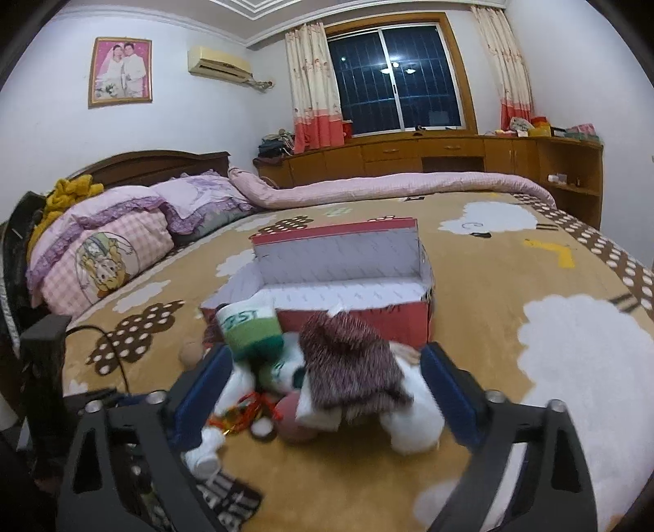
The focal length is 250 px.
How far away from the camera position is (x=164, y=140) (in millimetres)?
1435

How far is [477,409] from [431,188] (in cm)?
103.5

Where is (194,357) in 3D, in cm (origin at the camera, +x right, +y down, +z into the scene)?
(-14.7, 9.1, 24.1)

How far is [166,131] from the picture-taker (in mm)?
1421

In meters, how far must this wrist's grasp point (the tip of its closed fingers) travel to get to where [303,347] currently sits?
0.027

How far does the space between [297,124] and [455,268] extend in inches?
102.55

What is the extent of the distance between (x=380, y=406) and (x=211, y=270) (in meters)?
0.604

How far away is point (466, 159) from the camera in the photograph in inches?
72.30

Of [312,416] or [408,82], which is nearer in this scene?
[312,416]

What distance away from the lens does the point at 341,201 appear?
3.582 feet

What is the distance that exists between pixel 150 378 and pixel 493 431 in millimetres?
357

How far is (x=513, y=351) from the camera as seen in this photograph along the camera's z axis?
0.607 feet

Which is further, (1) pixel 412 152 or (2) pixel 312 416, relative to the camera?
(1) pixel 412 152

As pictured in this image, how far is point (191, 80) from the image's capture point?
1.508m

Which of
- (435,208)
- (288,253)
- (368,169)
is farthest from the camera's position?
(368,169)

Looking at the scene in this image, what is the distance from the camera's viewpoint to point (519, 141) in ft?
4.636

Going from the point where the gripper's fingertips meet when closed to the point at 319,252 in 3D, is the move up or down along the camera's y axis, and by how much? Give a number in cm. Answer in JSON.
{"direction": "up", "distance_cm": 7.1}

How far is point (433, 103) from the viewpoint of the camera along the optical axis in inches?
82.81

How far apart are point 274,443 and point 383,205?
839mm

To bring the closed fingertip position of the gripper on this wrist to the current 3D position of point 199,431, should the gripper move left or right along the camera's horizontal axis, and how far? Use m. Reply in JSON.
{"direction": "left", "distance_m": 0.049}

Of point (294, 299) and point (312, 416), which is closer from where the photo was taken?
point (312, 416)

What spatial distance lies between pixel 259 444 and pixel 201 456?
0.050 meters

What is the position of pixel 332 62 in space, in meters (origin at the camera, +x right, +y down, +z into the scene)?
(0.057, -2.368, 2.078)

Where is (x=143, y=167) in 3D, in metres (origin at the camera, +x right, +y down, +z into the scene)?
(-1.253, -0.729, 1.267)

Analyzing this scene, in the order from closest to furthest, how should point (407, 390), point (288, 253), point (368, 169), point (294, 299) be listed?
point (407, 390) → point (294, 299) → point (288, 253) → point (368, 169)

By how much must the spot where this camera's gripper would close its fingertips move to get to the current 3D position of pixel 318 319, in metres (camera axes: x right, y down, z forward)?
(-0.006, -0.010, 0.017)

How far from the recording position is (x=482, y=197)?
0.771 meters
